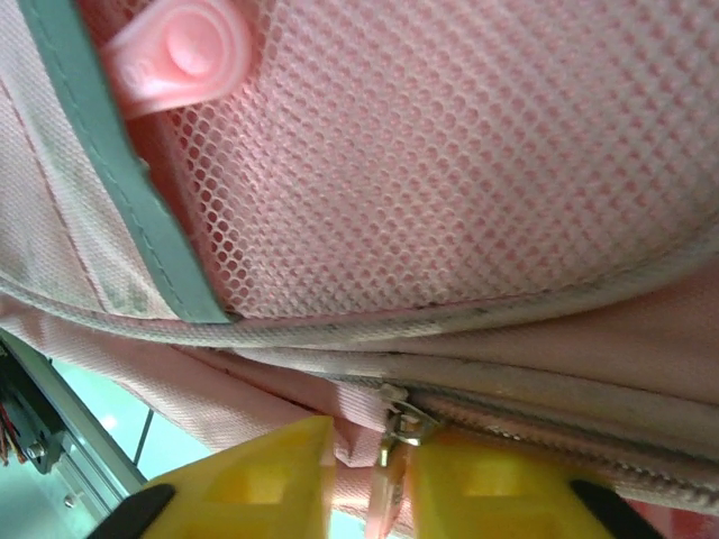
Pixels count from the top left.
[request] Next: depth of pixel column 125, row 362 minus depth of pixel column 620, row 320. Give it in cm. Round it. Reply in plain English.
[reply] Pixel column 125, row 362 sits deeper in the scene than pixel column 620, row 320, by 4 cm.
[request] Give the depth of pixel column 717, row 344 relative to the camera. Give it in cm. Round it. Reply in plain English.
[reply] Pixel column 717, row 344 lies at roughly 6 cm from the camera.
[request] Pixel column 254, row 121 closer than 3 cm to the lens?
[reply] no
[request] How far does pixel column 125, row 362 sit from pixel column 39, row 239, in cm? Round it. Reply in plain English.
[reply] Pixel column 39, row 239 and pixel column 125, row 362 sit about 3 cm from each other.
